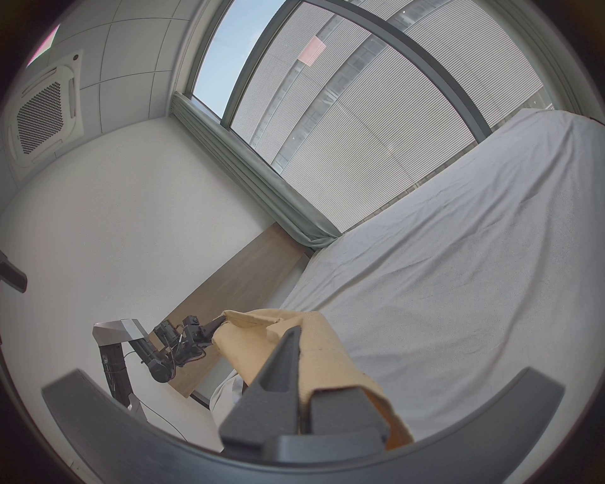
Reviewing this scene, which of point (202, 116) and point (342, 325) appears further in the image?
point (202, 116)

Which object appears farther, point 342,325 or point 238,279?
point 238,279

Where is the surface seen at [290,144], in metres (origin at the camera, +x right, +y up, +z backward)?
(-0.100, 0.798, -1.216)

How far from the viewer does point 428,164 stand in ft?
2.78

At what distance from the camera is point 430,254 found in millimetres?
410

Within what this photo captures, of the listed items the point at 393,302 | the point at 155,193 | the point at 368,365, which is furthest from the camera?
the point at 155,193

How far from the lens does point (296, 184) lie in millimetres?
1389

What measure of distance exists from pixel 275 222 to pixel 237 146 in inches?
30.53

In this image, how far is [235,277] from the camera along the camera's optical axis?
42.28 inches

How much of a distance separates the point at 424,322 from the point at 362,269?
15.59 inches

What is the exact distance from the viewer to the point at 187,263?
37.87 inches

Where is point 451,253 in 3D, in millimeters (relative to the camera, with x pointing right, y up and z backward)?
(402, -30, -342)

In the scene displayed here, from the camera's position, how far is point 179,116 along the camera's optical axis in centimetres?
130.6

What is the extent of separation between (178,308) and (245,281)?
47.2 centimetres

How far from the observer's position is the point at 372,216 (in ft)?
4.03

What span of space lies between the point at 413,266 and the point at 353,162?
924mm

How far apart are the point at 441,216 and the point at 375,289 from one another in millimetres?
367

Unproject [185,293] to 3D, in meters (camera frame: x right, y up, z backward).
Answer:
(-0.734, -0.325, -0.867)

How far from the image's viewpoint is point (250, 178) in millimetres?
1356

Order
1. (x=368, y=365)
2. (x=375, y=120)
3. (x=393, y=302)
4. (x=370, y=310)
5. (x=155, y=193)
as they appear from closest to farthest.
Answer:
(x=368, y=365) < (x=393, y=302) < (x=370, y=310) < (x=375, y=120) < (x=155, y=193)

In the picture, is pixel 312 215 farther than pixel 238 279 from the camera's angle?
Yes

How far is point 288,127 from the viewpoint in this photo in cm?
113.9

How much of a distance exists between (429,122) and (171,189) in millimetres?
1959
